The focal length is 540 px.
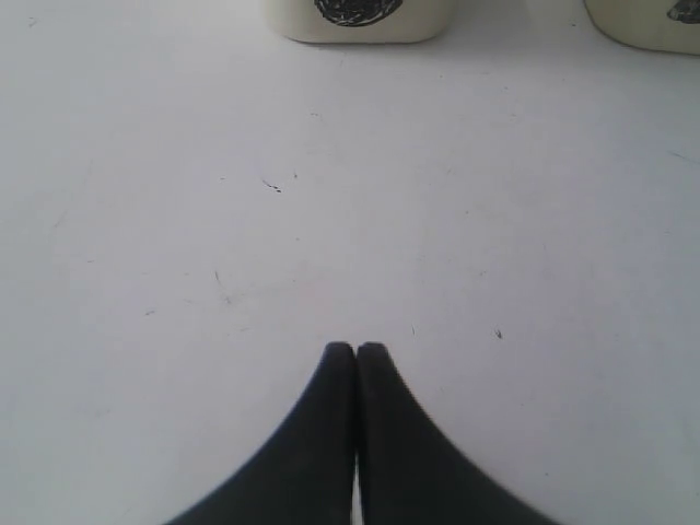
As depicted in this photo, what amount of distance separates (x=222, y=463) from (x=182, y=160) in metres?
0.18

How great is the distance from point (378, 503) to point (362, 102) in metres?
0.34

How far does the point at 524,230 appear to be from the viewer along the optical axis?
0.995 ft

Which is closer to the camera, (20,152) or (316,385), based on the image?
(316,385)

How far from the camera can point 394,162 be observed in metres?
0.34

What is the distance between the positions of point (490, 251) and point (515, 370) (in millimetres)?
71

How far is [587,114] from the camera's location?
1.279 feet

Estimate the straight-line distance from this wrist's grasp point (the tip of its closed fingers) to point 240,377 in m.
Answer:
0.12

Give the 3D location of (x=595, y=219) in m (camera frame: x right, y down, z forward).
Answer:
(0.143, -0.011, 0.314)

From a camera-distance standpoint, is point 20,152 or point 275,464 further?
point 20,152

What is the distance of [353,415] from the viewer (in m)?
0.09

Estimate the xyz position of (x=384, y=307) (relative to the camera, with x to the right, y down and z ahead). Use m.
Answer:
(0.018, 0.033, 0.259)

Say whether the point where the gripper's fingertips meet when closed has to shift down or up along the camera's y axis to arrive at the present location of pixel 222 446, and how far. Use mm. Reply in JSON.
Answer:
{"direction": "down", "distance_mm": 48}

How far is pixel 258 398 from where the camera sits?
0.22 meters

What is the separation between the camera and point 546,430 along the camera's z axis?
223mm

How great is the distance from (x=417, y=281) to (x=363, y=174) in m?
0.09

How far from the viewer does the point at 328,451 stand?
2.96 inches

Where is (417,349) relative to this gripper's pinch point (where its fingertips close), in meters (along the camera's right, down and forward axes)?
(0.030, 0.019, 0.125)

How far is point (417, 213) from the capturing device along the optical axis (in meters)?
0.30

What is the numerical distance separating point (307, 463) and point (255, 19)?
0.44 metres

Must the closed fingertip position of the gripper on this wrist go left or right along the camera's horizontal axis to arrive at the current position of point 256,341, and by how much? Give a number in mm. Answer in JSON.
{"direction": "left", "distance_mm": 43}

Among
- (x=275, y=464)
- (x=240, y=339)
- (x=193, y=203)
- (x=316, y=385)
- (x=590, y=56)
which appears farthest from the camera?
(x=590, y=56)

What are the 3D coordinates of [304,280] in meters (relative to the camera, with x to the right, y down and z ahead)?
(-0.022, 0.021, 0.266)

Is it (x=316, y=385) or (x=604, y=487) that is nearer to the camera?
(x=316, y=385)

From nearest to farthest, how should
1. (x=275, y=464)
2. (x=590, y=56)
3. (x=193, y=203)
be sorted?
(x=275, y=464)
(x=193, y=203)
(x=590, y=56)

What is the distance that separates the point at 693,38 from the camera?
0.43 m

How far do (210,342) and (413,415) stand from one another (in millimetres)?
170
